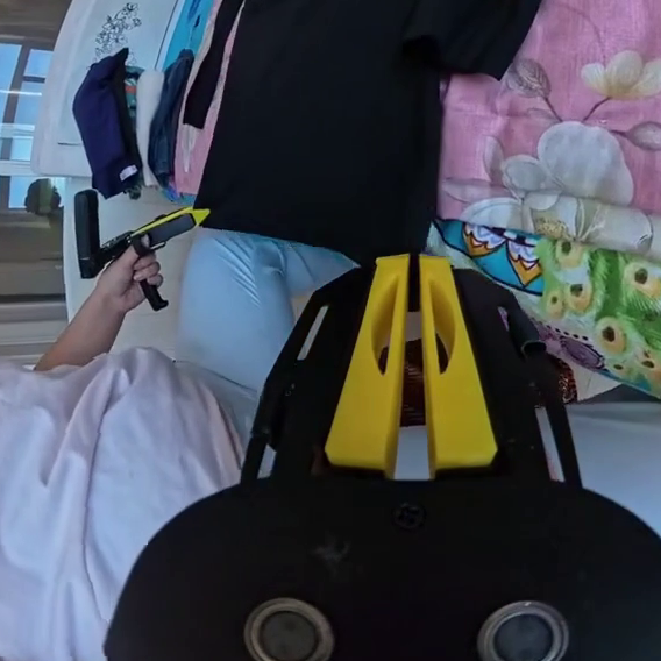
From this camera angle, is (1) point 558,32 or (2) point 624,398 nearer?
(1) point 558,32

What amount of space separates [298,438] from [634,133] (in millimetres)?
188

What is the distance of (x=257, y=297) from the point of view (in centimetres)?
55.7

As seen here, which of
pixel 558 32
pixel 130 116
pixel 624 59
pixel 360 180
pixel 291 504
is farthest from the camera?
pixel 130 116

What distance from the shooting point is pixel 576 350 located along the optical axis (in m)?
0.178

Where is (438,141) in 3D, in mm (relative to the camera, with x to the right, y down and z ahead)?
(68, -123, 182)

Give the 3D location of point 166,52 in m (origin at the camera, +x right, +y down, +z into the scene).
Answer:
(-0.762, -1.064, 0.971)

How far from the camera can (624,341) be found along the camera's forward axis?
0.141 m

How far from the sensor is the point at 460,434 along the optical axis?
0.064 meters

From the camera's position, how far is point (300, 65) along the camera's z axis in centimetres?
27.1

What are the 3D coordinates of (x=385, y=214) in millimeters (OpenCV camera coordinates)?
(43, -94, 253)

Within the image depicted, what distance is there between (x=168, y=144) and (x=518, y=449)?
1019 millimetres

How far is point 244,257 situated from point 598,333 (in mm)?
557

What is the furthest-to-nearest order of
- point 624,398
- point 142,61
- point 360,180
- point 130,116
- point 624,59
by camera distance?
1. point 142,61
2. point 130,116
3. point 360,180
4. point 624,398
5. point 624,59

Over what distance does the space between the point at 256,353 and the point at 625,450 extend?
45.3 centimetres

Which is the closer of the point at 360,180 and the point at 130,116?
the point at 360,180

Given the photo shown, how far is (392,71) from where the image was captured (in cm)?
19.1

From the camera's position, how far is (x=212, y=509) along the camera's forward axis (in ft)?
0.188

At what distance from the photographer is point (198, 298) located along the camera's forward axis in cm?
54.9

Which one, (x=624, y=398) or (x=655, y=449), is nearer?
(x=655, y=449)

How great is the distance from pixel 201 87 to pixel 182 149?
19.2 cm

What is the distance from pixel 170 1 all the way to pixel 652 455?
6.011 ft

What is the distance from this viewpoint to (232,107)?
404 mm
